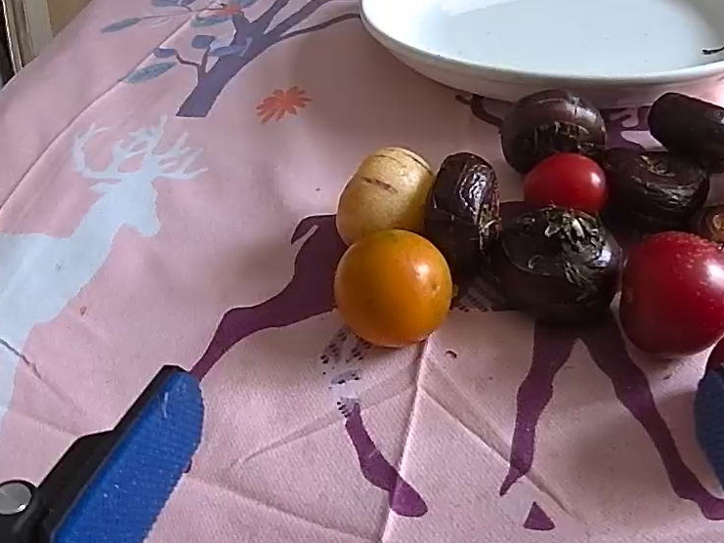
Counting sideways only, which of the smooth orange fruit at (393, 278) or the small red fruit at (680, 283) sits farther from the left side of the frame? the small red fruit
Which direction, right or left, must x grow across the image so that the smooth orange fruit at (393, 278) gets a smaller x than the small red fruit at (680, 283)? right
